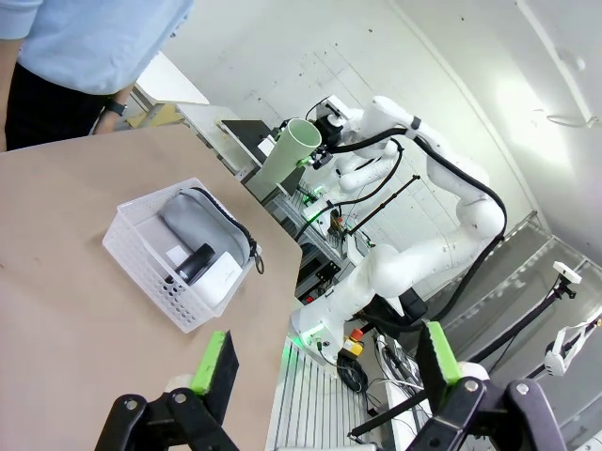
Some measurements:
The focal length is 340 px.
The depth of the surface at (126, 205) is 0.46 m.
The depth of the surface at (468, 85) is 2.78 m.
The depth of the basket at (133, 246) is 0.44 m.
The depth of the surface at (324, 305) is 1.01 m.
The depth of the surface at (377, 14) is 2.69 m.
The depth of the surface at (326, 261) is 2.11 m.
Seen from the camera, the surface at (217, 14) lies at a depth of 2.54 m.
